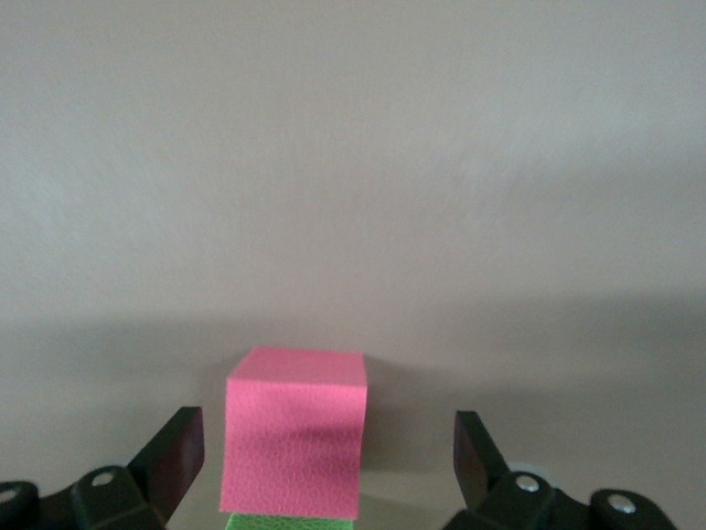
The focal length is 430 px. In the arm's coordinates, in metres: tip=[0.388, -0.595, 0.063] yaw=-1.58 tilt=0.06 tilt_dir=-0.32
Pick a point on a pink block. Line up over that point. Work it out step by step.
Pink block: at (295, 402)
Where the gripper would land: (331, 418)
Gap right in the picture: about -0.015 m
Gap up in the picture: about 0.007 m
Picture right, in the arm's axes = (cos(yaw), sin(yaw)) = (cos(-1.58), sin(-1.58)) = (-0.009, -1.000)
Picture up, in the arm's axes = (-sin(yaw), cos(yaw)) = (1.000, -0.009)
Move = gap right * picture right + gap up * picture up = -0.015 * (-0.009, -1.000) + 0.007 * (1.000, -0.009) = (0.007, 0.015) m
Goal = tip + move = (0.388, -0.595) + (0.007, 0.015) = (0.395, -0.580) m
Length of the move = sqrt(0.007^2 + 0.015^2) = 0.017 m
Lined up already (within 0.02 m)? 0.017 < 0.02, so yes
